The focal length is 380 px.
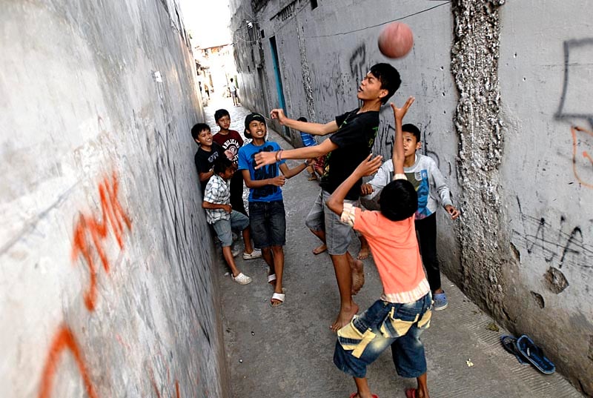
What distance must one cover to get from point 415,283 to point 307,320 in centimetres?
156

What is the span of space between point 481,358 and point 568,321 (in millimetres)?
639

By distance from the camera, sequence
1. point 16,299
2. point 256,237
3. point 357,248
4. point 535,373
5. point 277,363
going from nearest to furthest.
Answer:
1. point 16,299
2. point 535,373
3. point 277,363
4. point 256,237
5. point 357,248

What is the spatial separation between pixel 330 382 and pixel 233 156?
9.50ft

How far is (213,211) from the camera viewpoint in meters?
3.96

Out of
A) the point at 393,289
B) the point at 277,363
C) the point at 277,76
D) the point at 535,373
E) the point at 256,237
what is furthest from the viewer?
the point at 277,76

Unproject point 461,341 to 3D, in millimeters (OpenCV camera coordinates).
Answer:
(1238, 1069, 2857)

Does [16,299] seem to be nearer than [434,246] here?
Yes

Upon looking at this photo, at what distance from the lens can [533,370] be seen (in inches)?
98.3

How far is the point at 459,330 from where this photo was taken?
296 cm

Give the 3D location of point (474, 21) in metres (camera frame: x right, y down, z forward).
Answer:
(1.19, -1.18, 2.54)

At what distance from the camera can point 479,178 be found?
2.81m

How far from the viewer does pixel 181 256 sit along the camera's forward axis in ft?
7.26

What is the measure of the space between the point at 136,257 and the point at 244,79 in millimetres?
17923

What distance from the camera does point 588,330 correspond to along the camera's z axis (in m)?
2.17

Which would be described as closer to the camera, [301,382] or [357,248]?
[301,382]

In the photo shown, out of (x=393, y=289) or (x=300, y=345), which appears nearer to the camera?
(x=393, y=289)

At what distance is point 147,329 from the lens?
3.99 ft

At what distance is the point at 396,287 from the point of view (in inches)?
79.3

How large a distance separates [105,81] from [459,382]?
267 centimetres

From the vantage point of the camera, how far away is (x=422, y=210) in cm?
299

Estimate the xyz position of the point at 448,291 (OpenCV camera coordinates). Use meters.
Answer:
(1.35, 0.82, 3.38)

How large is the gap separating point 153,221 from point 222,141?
3.26m
